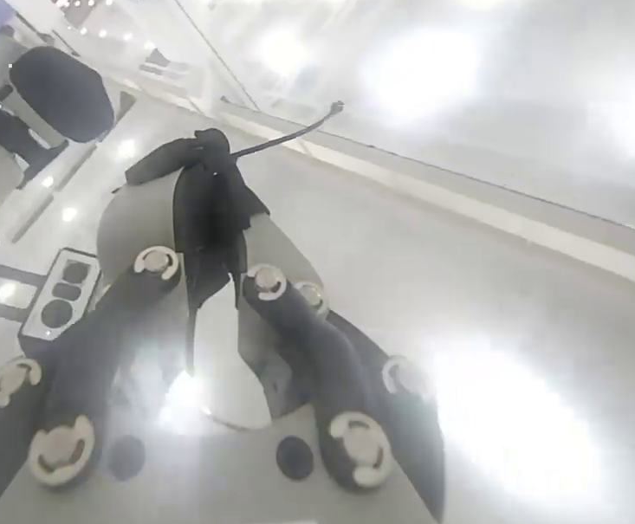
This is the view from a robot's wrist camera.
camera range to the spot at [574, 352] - 3.446 m
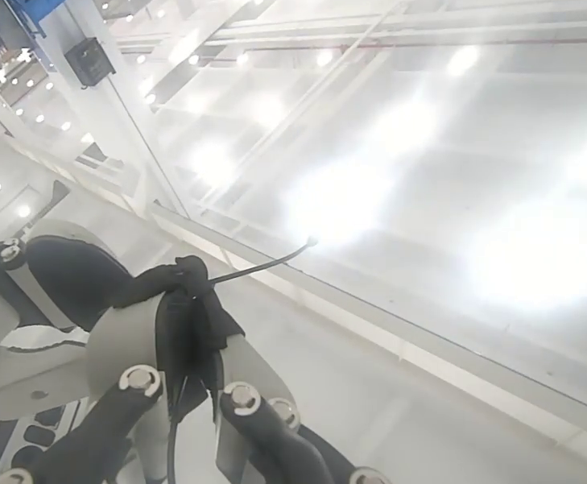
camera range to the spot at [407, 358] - 3.723 m
